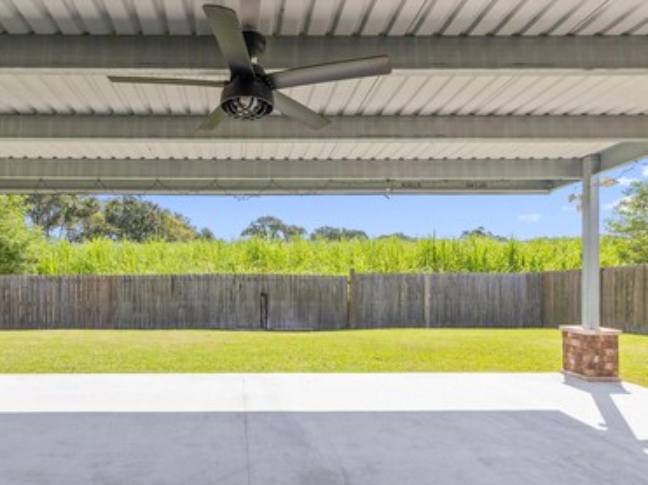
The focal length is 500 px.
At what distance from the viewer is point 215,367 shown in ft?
23.4

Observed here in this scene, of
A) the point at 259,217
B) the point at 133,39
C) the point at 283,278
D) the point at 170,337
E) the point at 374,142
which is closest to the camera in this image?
the point at 133,39

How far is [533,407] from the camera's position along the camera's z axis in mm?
5152

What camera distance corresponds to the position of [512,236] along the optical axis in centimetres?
1713

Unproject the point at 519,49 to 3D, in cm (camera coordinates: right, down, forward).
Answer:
(126, -128, 367)

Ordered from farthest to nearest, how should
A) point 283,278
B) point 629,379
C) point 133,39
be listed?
point 283,278 → point 629,379 → point 133,39

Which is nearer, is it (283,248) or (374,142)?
(374,142)

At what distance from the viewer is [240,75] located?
3.01 m

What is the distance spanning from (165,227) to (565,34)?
2901 centimetres

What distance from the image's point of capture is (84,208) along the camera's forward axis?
83.7ft

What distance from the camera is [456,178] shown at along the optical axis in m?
6.68

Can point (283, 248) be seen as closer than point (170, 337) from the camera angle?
No

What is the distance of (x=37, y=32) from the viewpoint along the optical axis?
3126 millimetres

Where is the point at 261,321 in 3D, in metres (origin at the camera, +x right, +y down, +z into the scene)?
(-1.75, 2.16, 13.33)

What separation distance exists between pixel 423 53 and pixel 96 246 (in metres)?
14.0

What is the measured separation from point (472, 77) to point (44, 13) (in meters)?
3.05

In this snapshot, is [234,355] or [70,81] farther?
[234,355]

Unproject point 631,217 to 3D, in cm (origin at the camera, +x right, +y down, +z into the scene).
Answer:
(944, -72, 1754)

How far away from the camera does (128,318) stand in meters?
12.8

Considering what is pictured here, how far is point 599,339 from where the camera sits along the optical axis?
6.40m

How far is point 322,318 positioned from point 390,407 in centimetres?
874

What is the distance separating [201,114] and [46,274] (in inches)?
470

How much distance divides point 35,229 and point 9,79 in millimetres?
13280
